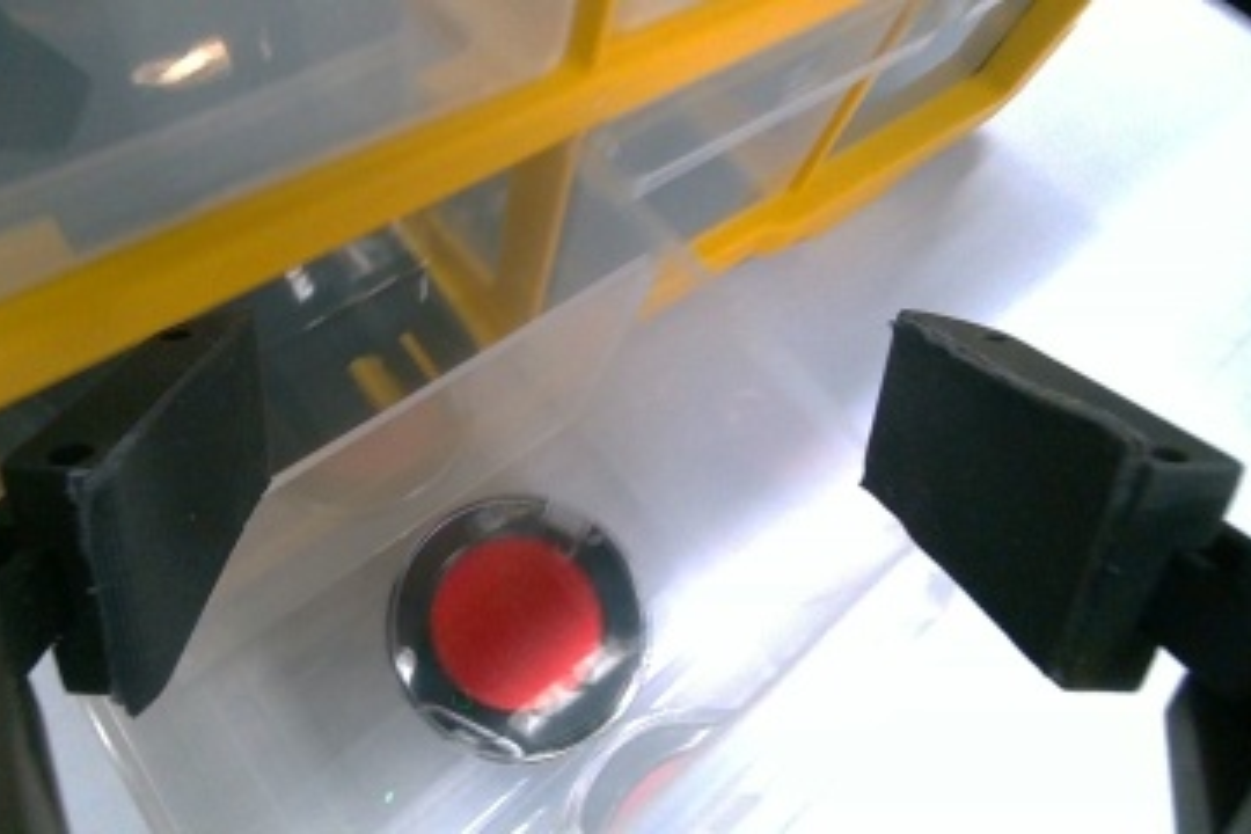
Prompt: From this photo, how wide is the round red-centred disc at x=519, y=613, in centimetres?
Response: about 4.0 centimetres

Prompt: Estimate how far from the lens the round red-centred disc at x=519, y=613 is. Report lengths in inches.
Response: about 6.9 inches

